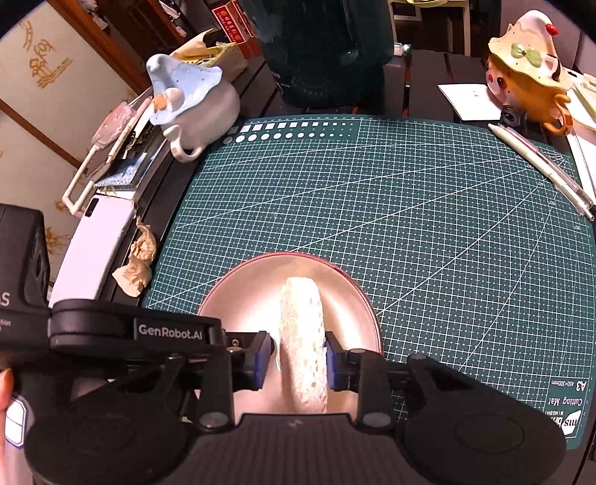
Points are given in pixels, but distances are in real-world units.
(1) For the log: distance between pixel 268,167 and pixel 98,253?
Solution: 10.4 inches
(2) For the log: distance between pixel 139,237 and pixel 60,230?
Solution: 54.3 inches
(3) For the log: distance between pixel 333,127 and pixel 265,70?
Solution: 8.5 inches
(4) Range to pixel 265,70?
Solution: 14.1 inches
